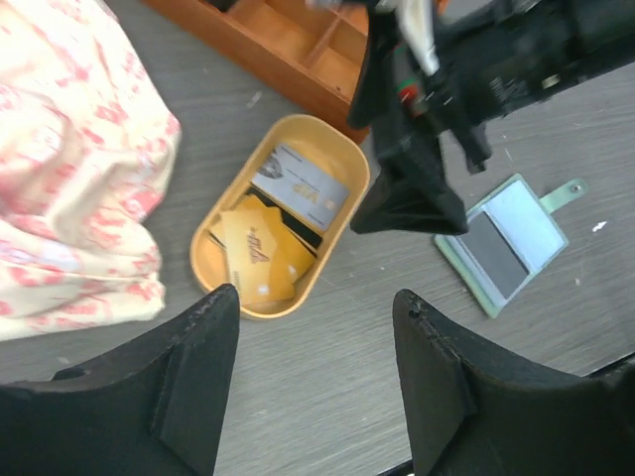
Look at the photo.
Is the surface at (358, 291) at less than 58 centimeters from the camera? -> yes
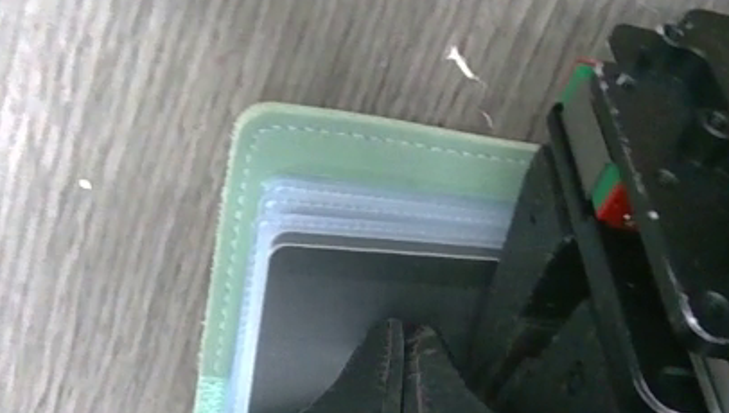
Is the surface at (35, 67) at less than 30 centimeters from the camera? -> yes
